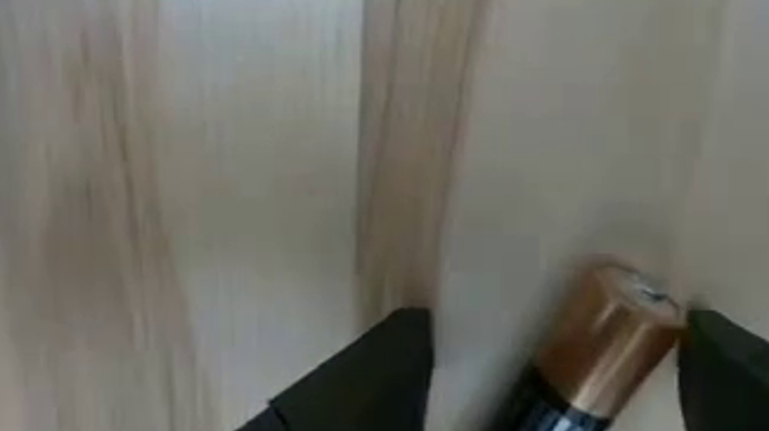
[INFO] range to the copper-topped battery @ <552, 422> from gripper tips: 0.011 m
